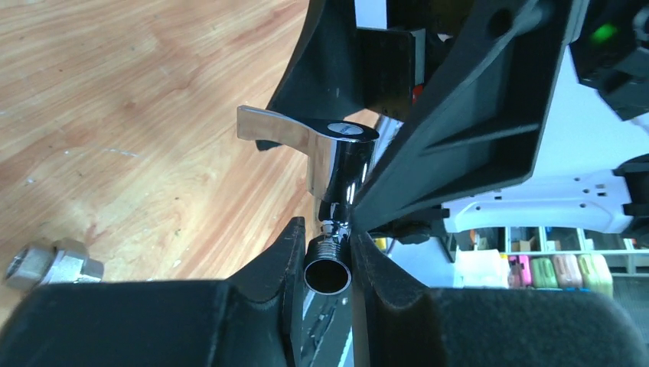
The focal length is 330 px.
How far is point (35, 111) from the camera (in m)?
0.224
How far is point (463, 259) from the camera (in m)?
0.968
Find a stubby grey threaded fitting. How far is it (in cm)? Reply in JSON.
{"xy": [327, 259], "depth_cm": 12.0}
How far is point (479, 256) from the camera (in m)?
1.007
